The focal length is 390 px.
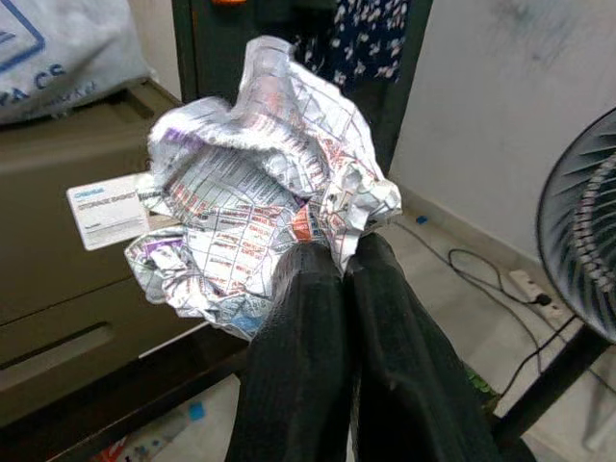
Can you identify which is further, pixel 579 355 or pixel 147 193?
pixel 579 355

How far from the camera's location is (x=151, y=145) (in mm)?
103

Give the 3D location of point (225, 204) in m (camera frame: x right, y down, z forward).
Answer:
(-0.023, -0.007, 0.113)

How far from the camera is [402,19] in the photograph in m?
0.995

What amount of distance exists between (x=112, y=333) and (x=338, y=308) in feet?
1.057

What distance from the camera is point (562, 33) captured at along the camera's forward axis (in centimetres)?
95.0

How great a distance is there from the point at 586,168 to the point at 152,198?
39.2 centimetres

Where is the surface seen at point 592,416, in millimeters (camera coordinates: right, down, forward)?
(629, 414, 873)

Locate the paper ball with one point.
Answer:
(255,189)

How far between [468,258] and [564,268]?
35.50 inches

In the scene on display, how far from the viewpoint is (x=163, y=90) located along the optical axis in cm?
38.0

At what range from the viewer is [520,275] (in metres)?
1.177

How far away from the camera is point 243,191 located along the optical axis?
0.112 m

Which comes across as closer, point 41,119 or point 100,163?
point 100,163

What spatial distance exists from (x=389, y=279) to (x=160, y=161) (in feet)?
0.228

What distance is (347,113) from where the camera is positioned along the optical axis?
0.106 metres

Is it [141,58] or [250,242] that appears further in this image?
[141,58]

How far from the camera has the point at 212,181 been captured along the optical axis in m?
0.111
